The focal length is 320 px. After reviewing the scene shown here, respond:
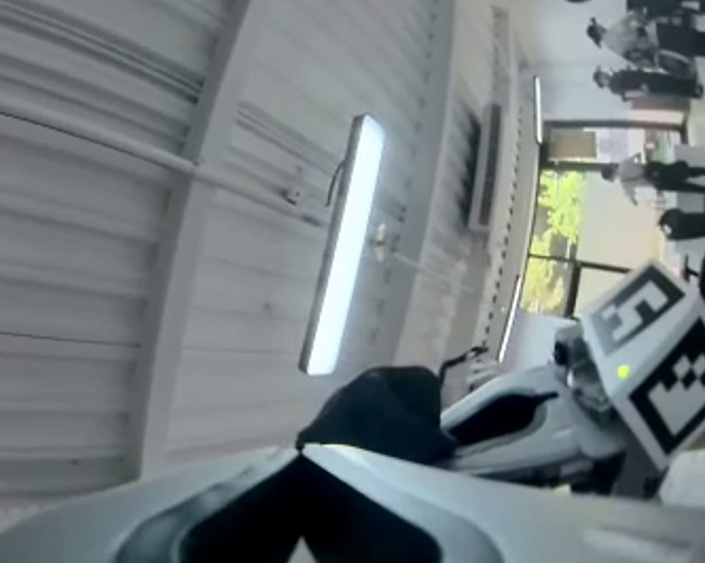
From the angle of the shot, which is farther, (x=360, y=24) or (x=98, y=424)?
(x=360, y=24)

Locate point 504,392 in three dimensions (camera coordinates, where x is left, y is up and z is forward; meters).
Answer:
(-0.109, -0.076, 0.216)

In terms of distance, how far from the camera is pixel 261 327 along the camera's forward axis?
1.47m

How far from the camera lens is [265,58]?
4.129 feet

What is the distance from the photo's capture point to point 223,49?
1.00 meters

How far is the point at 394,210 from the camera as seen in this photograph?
224.2 centimetres

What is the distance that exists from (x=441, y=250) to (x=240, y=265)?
1.98m

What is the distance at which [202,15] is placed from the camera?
3.265 ft

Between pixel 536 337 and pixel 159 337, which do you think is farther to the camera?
pixel 536 337

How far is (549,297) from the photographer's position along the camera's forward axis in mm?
4491

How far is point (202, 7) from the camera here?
0.99 metres

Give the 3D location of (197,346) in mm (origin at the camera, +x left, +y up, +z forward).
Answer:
(639, -272, 1213)

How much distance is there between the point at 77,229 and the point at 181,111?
59.1 cm

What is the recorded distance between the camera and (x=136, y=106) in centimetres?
89.4

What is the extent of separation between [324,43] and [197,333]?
5.335 ft

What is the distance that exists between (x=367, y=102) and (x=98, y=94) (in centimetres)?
148.3

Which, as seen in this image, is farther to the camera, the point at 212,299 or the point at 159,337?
the point at 212,299

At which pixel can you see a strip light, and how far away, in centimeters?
[337, 246], 121.4 centimeters
